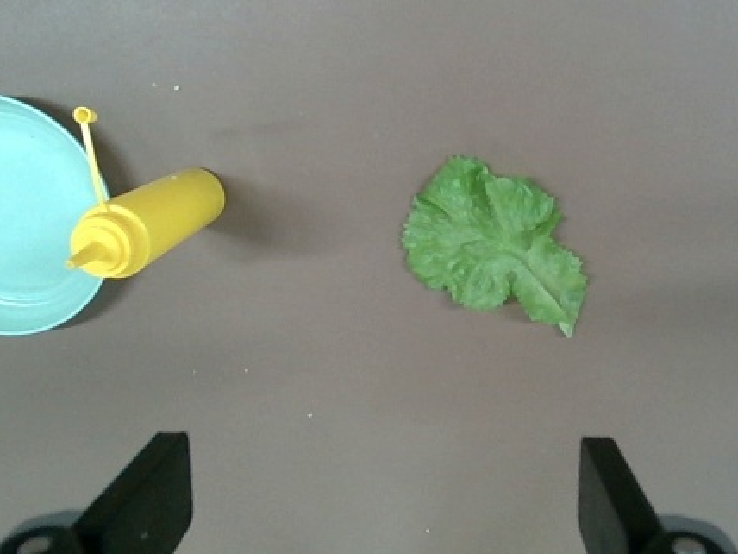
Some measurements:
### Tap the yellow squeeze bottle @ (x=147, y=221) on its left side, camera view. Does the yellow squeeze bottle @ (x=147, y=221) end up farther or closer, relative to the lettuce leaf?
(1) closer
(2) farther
1

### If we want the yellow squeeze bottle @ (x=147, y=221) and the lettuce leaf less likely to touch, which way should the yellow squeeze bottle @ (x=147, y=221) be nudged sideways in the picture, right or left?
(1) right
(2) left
2

